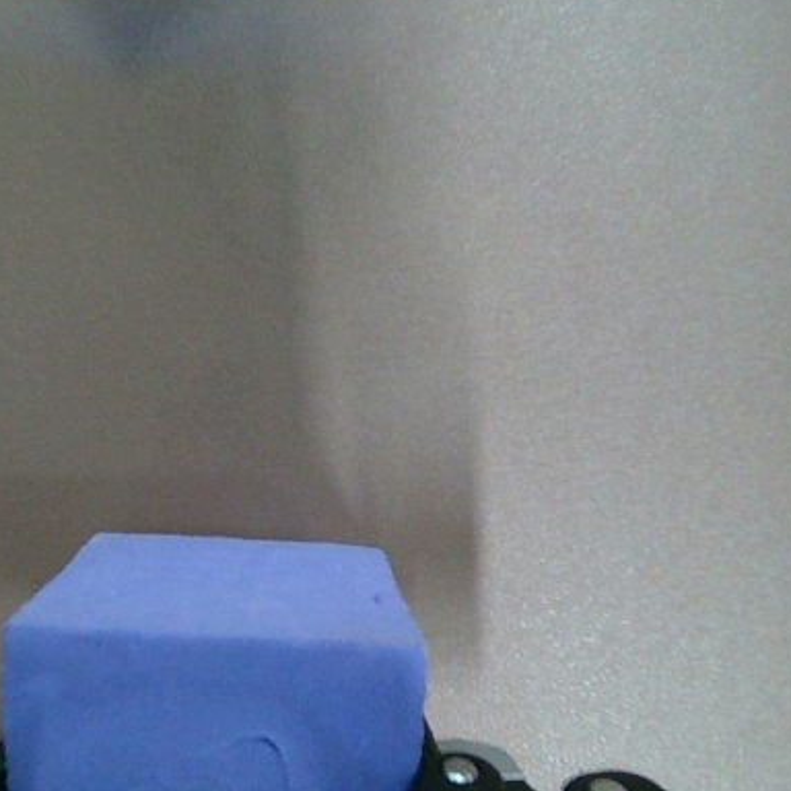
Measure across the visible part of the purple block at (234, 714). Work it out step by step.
Real size: about 5.9 cm
Endpoints: (5, 714), (421, 714)
Size in pixels = 421 - 5 = 416 px
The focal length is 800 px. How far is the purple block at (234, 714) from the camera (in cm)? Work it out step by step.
Depth = focal length * real size / size in pixels = 800 * 5.9 / 416 = 11.3 cm
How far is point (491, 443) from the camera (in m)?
0.16
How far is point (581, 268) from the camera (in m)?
0.16
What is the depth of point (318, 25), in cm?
16.6
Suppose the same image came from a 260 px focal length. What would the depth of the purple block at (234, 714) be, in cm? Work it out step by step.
Depth = focal length * real size / size in pixels = 260 * 5.9 / 416 = 3.7 cm
